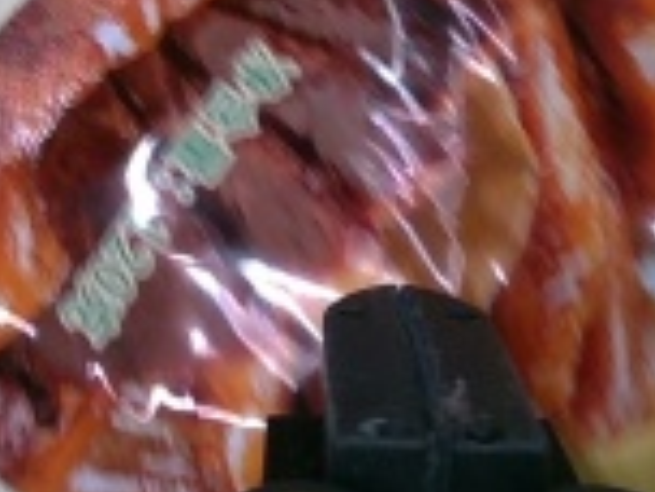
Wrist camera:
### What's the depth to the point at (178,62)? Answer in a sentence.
The estimated depth of the point at (178,62) from the camera is 13.0 cm.

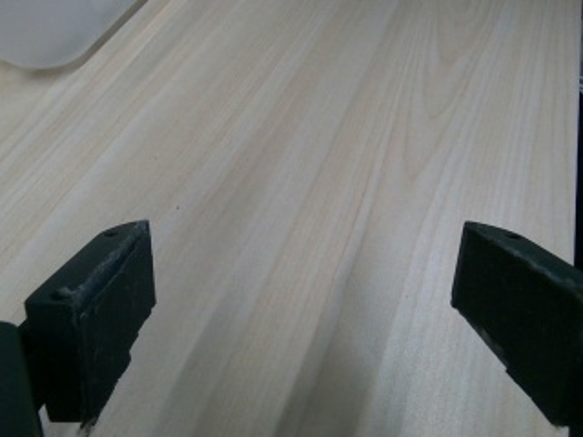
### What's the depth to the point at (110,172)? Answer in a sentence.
The estimated depth of the point at (110,172) from the camera is 15.4 cm.

